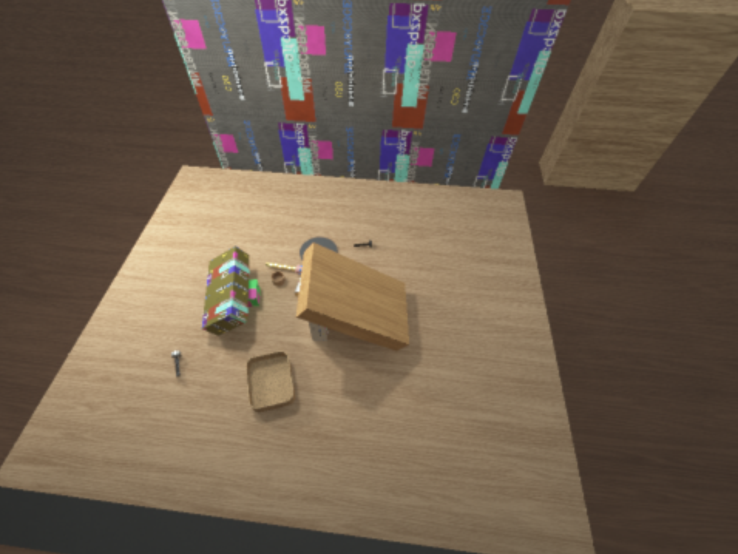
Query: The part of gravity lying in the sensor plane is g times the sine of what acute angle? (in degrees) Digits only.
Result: 36
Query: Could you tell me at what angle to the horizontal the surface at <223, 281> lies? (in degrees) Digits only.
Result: 31
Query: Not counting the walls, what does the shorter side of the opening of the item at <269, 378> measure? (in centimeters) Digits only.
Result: 7.9
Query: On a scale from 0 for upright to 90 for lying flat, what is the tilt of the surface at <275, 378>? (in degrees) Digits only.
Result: 90
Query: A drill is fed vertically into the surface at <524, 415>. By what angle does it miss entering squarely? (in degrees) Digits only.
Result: 0
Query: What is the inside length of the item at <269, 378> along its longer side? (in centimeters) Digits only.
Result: 10.0
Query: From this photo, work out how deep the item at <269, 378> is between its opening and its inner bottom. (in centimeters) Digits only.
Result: 2.2
